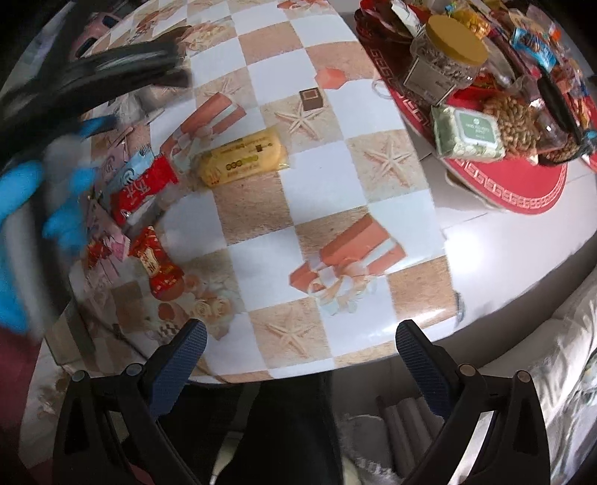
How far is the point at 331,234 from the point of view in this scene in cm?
19.1

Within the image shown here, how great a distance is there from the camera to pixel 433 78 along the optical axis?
23.4cm

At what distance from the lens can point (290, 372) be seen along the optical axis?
0.665ft

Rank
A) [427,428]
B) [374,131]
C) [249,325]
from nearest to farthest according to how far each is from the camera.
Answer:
1. [374,131]
2. [249,325]
3. [427,428]

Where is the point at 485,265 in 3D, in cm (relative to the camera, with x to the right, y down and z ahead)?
(71.3, 4.1, 68.1)

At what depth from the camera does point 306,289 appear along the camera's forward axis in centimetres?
19.7

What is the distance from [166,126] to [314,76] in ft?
0.539

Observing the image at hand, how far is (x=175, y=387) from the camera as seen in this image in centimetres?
7.0

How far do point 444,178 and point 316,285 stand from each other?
46.7 centimetres

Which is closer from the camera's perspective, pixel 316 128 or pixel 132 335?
pixel 316 128

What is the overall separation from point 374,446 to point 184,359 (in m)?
0.677

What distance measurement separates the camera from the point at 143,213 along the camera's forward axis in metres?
0.205

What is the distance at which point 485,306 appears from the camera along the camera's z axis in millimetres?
698

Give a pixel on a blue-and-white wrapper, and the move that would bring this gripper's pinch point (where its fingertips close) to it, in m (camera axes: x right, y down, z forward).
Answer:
(125,174), offset (-0.195, -0.126, 0.059)

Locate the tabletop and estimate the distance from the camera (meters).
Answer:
[321,179], 0.187 meters

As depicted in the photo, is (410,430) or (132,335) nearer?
(132,335)

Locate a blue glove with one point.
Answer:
(20, 183)

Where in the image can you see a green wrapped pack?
(470, 133)

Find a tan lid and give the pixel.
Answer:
(453, 47)

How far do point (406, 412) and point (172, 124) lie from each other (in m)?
0.895

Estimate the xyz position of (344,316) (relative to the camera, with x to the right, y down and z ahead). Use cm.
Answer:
(3.8, 5.3, 19.4)

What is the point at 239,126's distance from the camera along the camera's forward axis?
18.7 cm
